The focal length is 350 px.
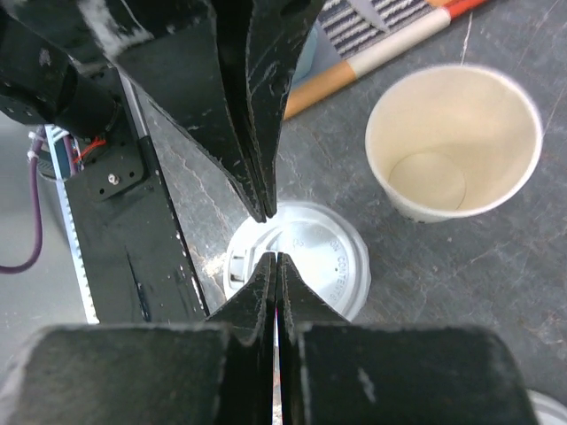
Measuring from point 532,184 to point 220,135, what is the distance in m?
0.269

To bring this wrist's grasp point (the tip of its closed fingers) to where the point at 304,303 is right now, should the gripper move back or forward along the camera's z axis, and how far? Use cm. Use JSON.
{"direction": "back", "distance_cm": 5.7}

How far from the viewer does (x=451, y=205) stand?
0.911 feet

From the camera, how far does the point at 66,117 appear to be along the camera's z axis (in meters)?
0.337

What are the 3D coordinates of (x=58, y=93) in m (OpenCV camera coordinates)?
(-0.200, -0.108, 0.308)

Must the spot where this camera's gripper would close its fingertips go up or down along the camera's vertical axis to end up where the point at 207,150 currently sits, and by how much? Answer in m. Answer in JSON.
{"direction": "up", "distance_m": 0.042}

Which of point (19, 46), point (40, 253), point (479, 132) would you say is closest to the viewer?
point (479, 132)

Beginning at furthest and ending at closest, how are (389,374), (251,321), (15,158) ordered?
(15,158) > (251,321) > (389,374)

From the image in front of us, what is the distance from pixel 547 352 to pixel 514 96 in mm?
187

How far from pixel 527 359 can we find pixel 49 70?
17.32 inches

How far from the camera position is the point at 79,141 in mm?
391

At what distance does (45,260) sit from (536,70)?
518 mm

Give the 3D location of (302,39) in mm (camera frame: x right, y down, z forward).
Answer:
(6, -46, 92)

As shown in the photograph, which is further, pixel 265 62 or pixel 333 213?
pixel 333 213

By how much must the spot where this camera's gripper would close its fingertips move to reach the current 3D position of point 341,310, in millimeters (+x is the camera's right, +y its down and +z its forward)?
(35, 33, 43)

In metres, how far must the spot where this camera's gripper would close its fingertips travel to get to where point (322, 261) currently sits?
0.060

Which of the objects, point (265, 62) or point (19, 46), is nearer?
point (265, 62)

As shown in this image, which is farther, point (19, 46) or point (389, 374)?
point (19, 46)

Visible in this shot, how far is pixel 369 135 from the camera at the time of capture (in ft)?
0.655

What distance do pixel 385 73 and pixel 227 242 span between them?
0.217m

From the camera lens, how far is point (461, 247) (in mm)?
276

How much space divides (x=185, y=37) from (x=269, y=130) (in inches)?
2.26

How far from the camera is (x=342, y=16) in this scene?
341mm

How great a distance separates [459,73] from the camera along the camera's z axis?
0.647 feet

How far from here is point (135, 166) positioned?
367 millimetres

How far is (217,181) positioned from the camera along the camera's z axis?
1.141 ft

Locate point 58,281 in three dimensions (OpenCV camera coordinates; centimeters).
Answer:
(-24.3, 7.4, 37.5)
